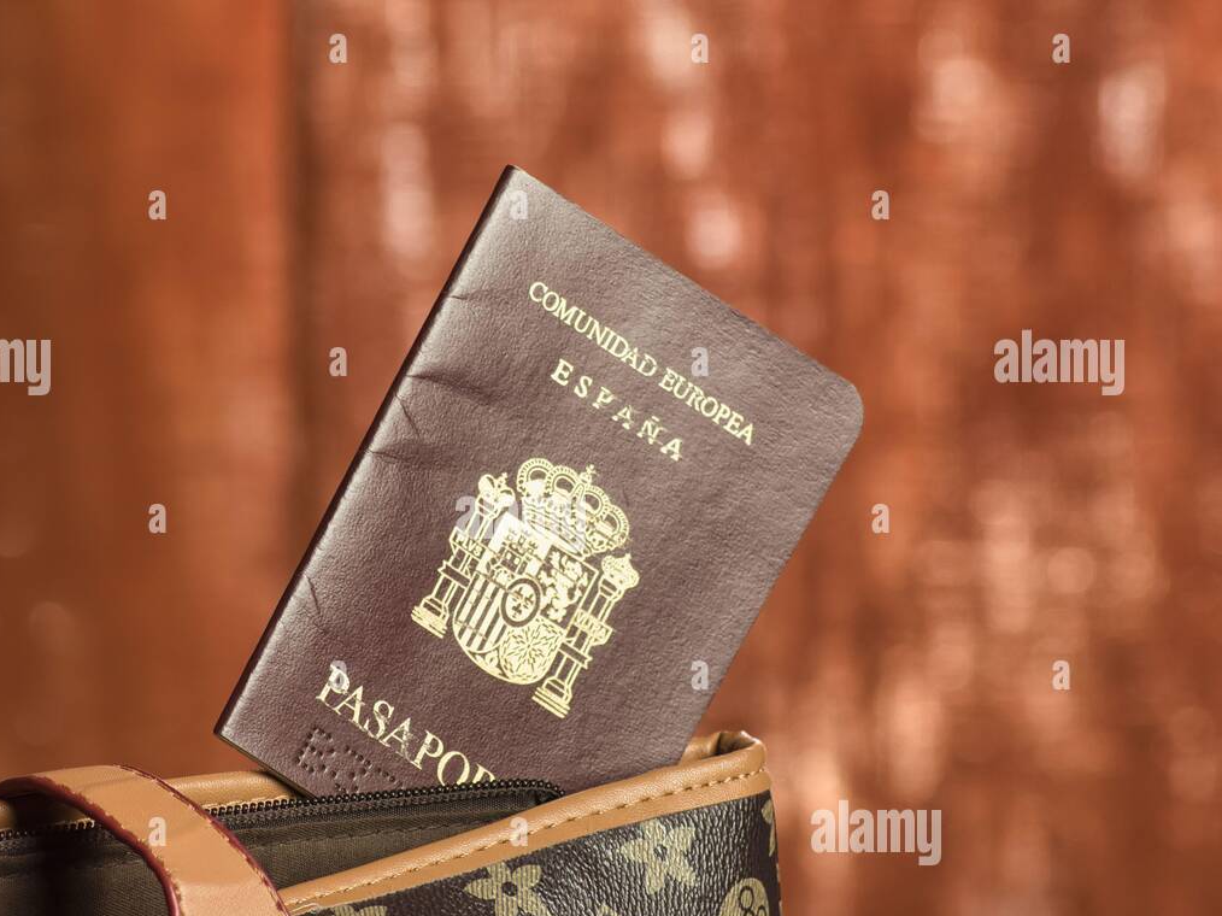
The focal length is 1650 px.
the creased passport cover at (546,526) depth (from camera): 33.9 centimetres.
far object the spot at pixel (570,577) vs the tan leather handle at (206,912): The spot at pixel (570,577).
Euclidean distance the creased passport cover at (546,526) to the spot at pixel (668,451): 3.0 centimetres.
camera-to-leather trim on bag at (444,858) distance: 30.2 centimetres.
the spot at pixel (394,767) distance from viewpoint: 33.6 centimetres.
